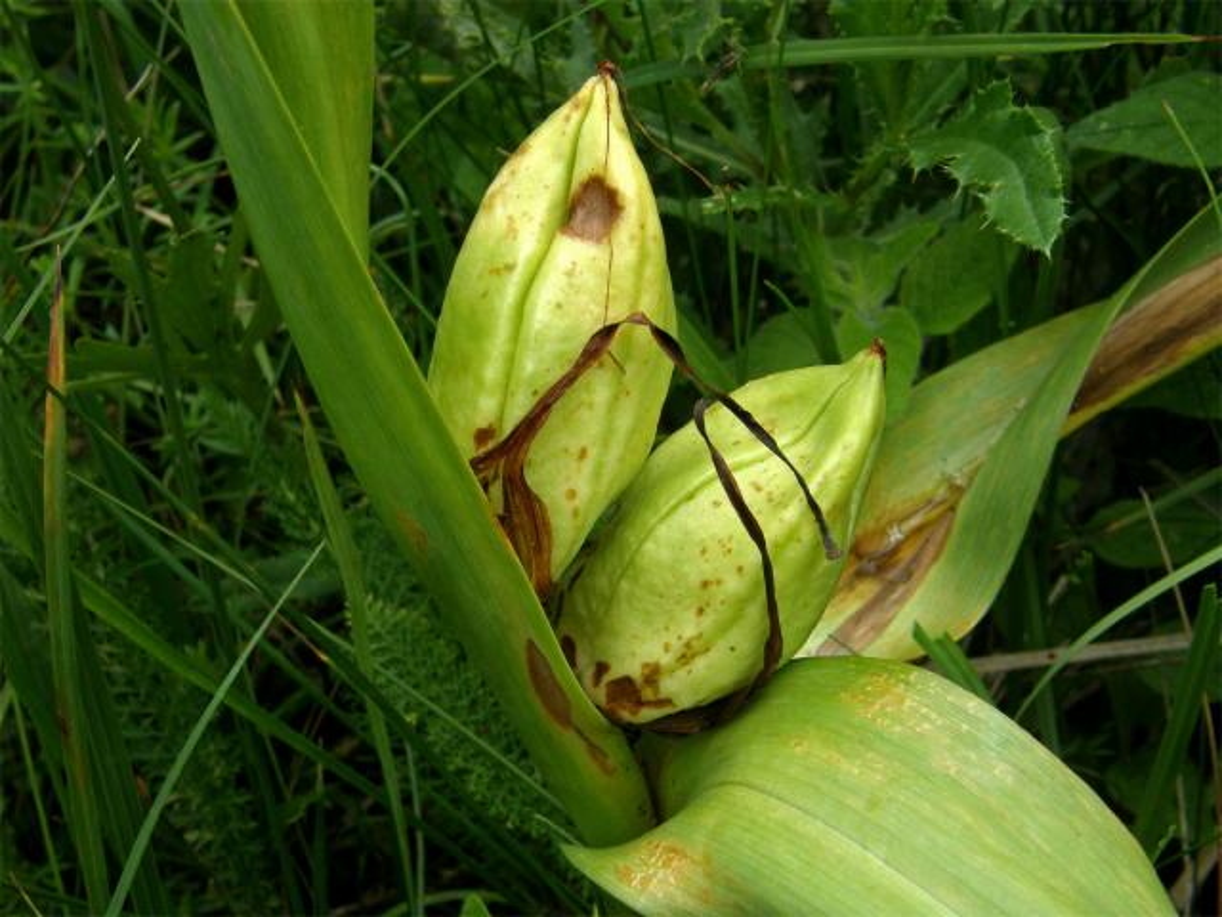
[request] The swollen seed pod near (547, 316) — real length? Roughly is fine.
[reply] 49 millimetres
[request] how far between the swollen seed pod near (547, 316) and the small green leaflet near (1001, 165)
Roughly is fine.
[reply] 61 millimetres
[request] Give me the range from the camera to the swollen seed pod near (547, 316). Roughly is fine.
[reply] 222 millimetres
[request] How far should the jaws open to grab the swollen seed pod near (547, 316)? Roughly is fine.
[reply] 21 millimetres
